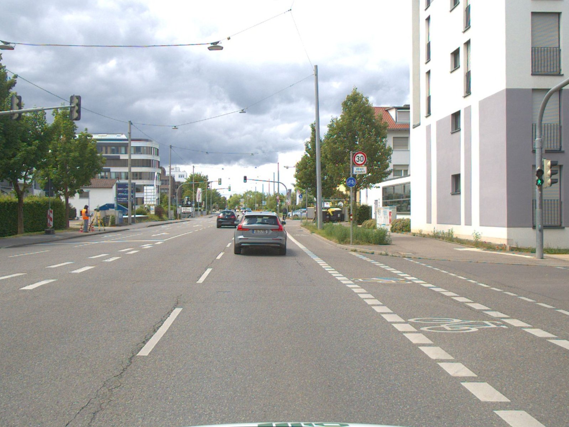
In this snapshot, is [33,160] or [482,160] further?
[33,160]

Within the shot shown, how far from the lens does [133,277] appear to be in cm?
1273

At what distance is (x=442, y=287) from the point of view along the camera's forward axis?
1157 cm

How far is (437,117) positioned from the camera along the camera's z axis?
100 ft

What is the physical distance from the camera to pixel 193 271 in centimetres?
1400

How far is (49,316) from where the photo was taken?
7.94 metres

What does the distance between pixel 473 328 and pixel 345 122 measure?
21.7 m

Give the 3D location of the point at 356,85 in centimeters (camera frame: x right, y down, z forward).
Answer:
(370, -629, 2960)

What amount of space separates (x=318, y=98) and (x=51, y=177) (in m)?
18.6

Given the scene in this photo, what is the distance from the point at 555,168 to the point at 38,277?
15838mm

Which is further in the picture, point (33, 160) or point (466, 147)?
point (33, 160)

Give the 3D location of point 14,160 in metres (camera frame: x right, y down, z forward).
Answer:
(-15.84, -2.95, 33.42)

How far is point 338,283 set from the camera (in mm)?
12092

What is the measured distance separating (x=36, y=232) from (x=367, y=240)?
21.1 metres

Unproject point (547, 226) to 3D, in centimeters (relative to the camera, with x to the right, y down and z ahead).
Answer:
(1032, 46, 2270)

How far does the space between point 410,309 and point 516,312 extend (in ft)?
5.19

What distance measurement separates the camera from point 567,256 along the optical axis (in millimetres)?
19314

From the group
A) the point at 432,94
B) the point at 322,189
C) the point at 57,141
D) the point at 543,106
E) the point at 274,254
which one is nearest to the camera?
the point at 274,254

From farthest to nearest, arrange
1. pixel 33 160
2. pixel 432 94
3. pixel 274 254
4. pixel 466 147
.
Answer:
1. pixel 33 160
2. pixel 432 94
3. pixel 466 147
4. pixel 274 254

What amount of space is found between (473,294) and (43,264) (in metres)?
11.3

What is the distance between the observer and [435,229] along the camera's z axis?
1224 inches

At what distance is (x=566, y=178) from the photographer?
22.8 m

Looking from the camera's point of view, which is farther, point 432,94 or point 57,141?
point 57,141
